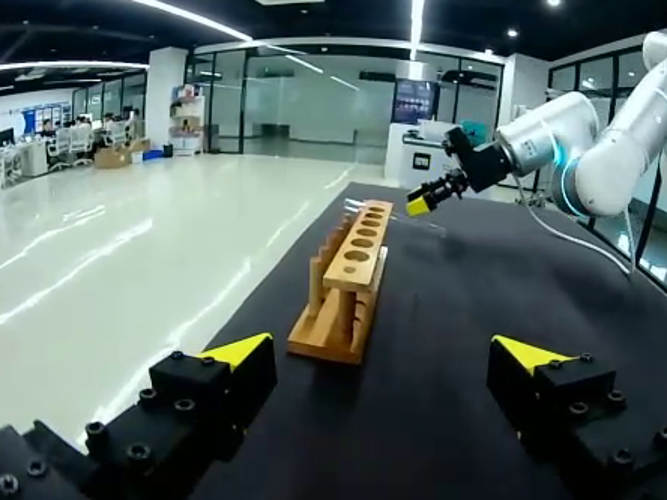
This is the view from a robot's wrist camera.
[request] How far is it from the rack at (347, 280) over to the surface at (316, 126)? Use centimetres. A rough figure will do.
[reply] roughly 613 cm
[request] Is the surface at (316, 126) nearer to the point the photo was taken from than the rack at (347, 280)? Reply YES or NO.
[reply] NO.
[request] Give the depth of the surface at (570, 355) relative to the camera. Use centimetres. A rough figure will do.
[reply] The depth is 25 cm.
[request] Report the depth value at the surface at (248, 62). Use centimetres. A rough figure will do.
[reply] Estimated at 572 cm.
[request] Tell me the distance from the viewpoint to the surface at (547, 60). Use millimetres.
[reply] About 3922 mm from the camera.
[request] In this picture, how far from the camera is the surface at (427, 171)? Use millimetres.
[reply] About 2964 mm.
